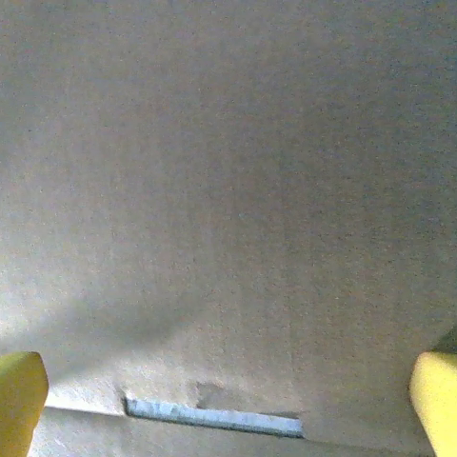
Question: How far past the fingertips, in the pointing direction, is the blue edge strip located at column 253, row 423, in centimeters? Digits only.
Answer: 0.5

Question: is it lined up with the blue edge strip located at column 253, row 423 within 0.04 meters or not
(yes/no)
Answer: Yes

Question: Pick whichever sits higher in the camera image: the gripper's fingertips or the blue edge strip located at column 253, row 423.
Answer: The gripper's fingertips

